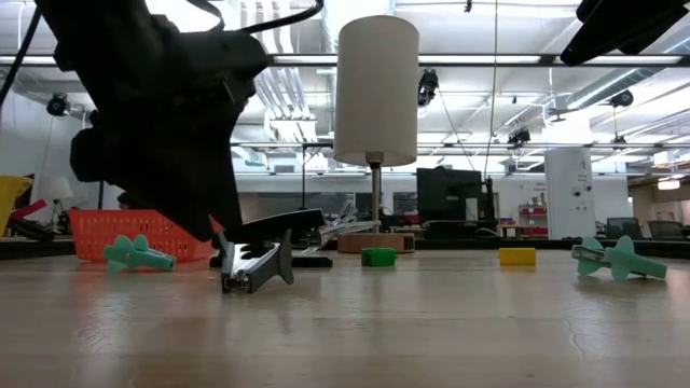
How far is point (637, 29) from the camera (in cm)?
22.2
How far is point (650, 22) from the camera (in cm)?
22.1
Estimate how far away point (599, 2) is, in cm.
20.4
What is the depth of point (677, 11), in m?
0.219
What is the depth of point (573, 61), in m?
0.227
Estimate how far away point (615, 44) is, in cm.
22.3
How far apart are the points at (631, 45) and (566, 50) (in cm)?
11.2
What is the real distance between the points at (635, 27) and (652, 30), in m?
0.039
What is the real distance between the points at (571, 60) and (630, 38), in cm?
3.6
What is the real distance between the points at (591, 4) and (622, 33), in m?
0.118
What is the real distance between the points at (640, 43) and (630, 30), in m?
0.071
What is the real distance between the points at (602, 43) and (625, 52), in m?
0.116
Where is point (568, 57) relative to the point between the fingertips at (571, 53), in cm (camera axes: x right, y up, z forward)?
0.2, 0.0, 0.6
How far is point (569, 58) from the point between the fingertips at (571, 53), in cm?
0.7
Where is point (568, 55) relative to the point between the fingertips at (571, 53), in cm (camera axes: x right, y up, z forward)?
0.2, 0.1, 0.6
